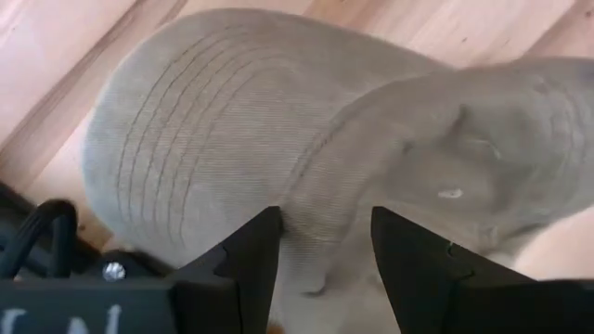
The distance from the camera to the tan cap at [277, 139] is 115 millimeters.
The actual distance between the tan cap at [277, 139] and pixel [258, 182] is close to 18 millimeters.
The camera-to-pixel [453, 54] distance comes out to 148 millimeters.
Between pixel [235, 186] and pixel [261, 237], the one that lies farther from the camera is pixel [235, 186].
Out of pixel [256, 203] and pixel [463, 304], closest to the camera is pixel [463, 304].
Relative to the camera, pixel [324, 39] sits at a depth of 131 millimeters.
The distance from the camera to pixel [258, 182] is 116 millimeters.
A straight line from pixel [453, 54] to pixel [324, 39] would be 68 millimeters long.
